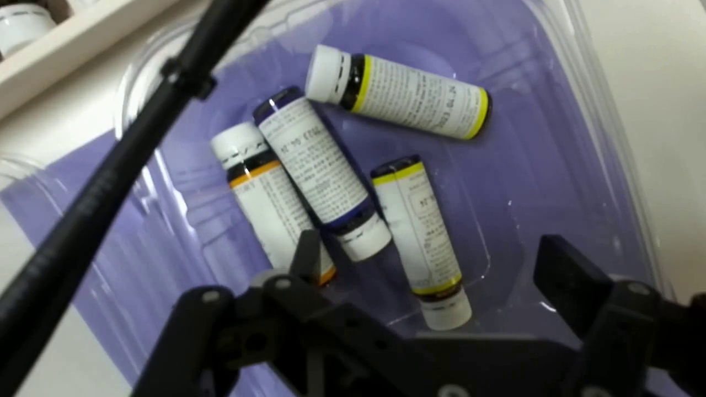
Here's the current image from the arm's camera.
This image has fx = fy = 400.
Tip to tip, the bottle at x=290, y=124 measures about 8.0 cm.
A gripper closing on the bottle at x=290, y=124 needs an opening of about 2.4 cm.
